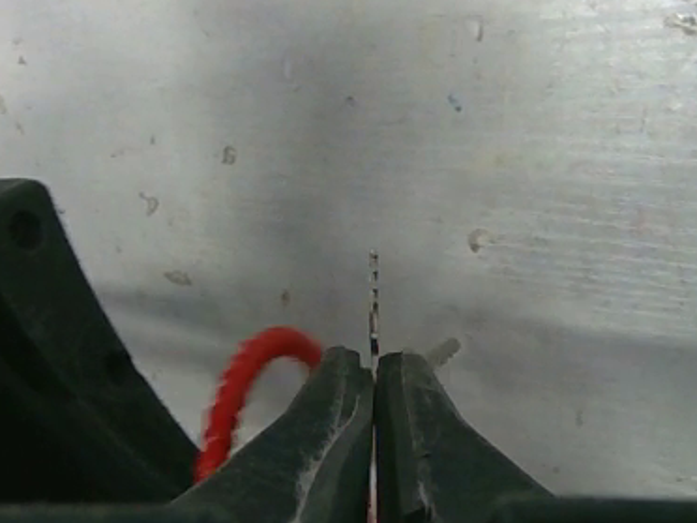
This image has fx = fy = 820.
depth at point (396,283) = 20 centimetres.
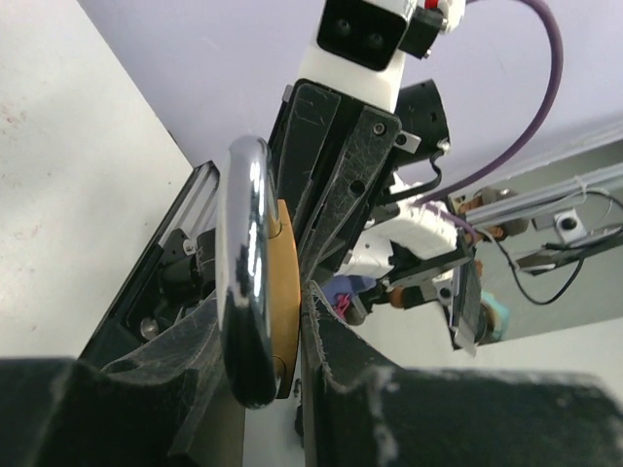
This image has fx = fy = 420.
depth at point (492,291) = 308 centimetres.
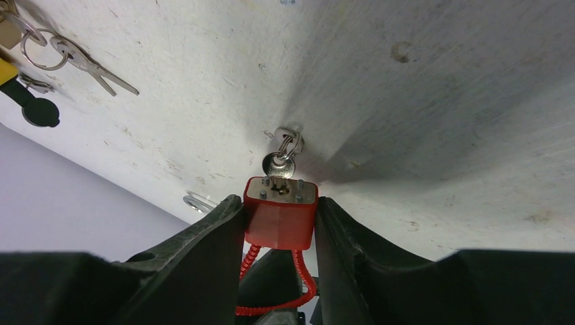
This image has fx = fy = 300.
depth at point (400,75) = 8 centimetres.
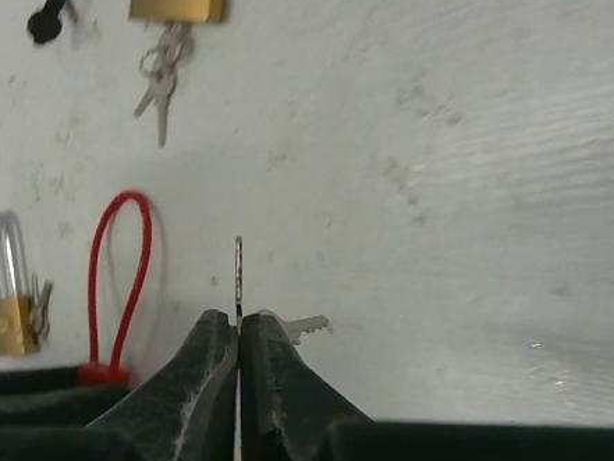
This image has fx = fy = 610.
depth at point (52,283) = 43 centimetres.
